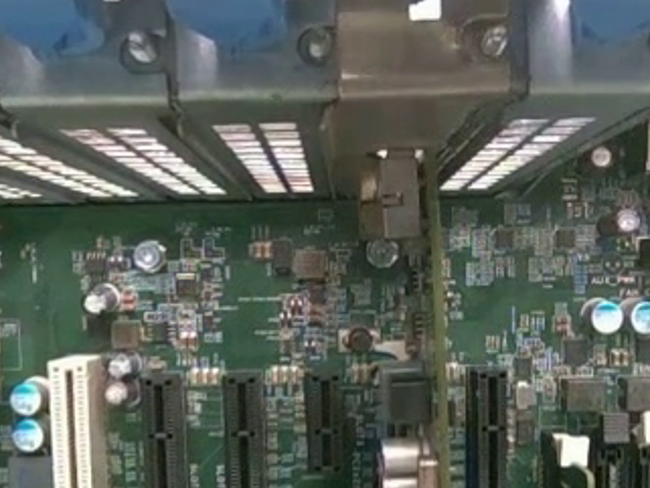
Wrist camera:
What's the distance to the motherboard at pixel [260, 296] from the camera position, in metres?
From where the picture was taken, the motherboard at pixel [260, 296] is about 0.203 m away.
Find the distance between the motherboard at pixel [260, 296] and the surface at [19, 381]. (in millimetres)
From the motherboard at pixel [260, 296] to the surface at [19, 381] it is 65 mm.
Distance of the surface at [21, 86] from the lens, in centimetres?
Relative to the camera, the surface at [21, 86] sits at a depth of 9.6 cm.
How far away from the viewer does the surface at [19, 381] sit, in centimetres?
From where the picture was taken, the surface at [19, 381] is about 20.2 cm away.
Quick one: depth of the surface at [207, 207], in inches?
The depth of the surface at [207, 207] is 8.1 in.
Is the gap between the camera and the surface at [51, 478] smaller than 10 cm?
no
